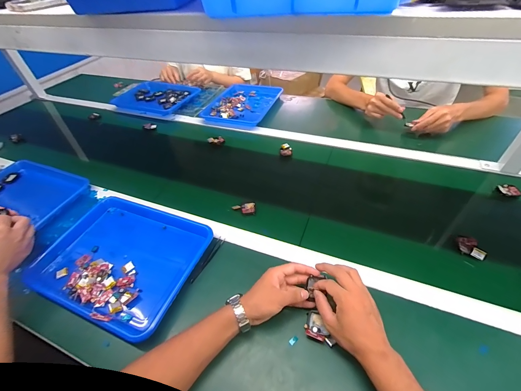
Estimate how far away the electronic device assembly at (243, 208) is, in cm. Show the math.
Opposite edges: (231, 208), (255, 208)
Actual size ≈ 6.3 cm
Size in the image = 255 - 231 = 24 px
Focal length ≈ 250 px
Distance from the camera = focal length × actual size / size in the image = 250 × 6.3 / 24 = 65.6 cm
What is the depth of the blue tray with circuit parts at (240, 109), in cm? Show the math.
Opposite edges: (199, 115), (282, 90)
Actual size ≈ 36.6 cm
Size in the image = √((282 - 199)² + (115 - 90)²) = 87 px
Distance from the camera = focal length × actual size / size in the image = 250 × 36.6 / 87 = 105.2 cm
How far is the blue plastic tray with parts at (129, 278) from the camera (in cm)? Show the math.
Opposite edges: (150, 207), (80, 316)
Actual size ≈ 28.7 cm
Size in the image = √((150 - 80)² + (316 - 207)²) = 130 px
Distance from the camera = focal length × actual size / size in the image = 250 × 28.7 / 130 = 55.2 cm
